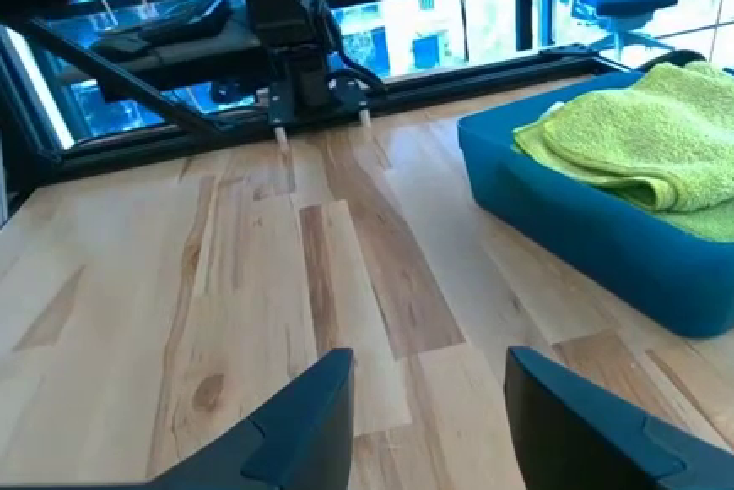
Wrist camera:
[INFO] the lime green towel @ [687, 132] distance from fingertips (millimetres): 322
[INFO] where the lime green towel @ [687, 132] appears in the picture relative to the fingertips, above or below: above
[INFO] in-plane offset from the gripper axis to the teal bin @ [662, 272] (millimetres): 136 to the right, 44 down
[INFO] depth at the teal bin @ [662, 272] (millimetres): 288
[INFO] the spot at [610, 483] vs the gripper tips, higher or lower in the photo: lower
